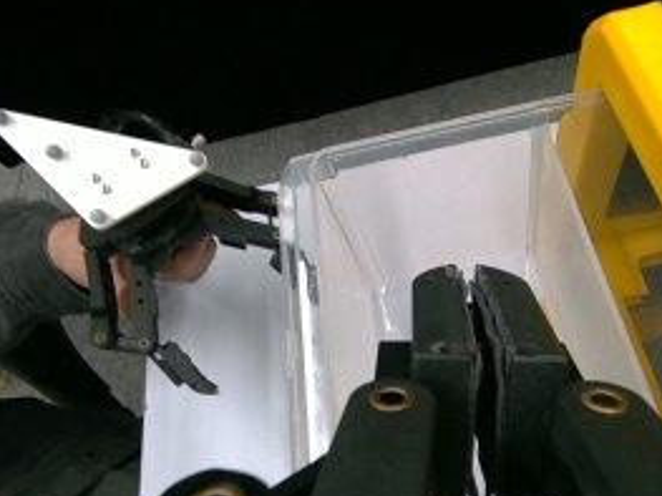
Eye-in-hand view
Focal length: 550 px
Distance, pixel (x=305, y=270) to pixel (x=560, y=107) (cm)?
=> Straight-line distance, pixel (x=305, y=270) to pixel (x=560, y=107): 8.8 centimetres.
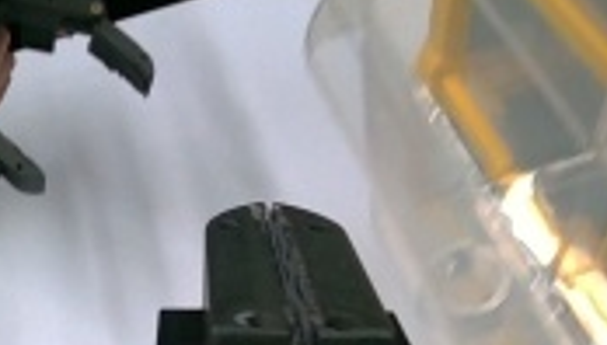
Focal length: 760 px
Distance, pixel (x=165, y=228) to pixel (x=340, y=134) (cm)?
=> Straight-line distance, pixel (x=165, y=228) to pixel (x=340, y=134): 13.2 centimetres.
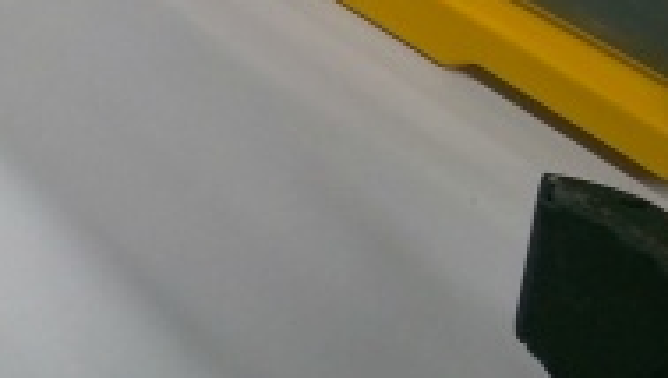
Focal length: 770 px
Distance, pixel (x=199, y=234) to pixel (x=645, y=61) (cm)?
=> Straight-line distance, pixel (x=199, y=234) to pixel (x=645, y=61): 12.6 centimetres.
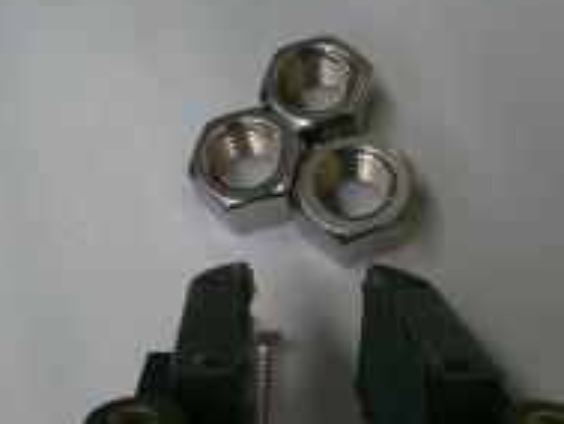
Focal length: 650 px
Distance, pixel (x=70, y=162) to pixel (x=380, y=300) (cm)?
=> Straight-line distance, pixel (x=70, y=162) to pixel (x=380, y=300): 8.5 centimetres.
